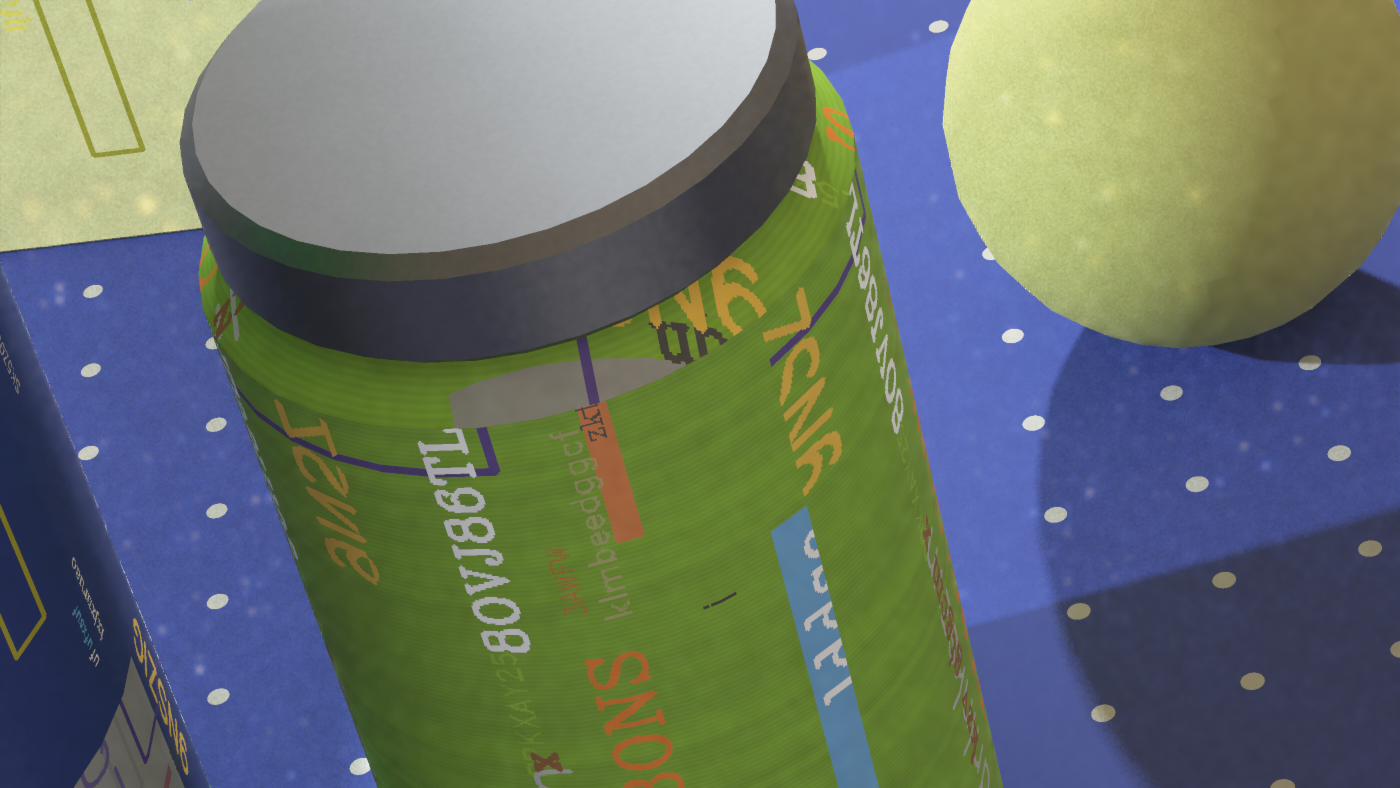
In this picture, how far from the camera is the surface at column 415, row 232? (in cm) 44.3 centimeters.
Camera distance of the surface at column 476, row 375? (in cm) 44.9 centimeters.
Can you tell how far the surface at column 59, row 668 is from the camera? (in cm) 44.9 centimeters.
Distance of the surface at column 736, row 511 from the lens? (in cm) 46.4 centimeters.
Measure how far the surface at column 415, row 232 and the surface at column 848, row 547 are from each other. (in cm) 6.8 centimeters.
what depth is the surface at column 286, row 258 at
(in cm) 44.7 centimeters.
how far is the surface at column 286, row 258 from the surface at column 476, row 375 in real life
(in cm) 2.3 centimeters.
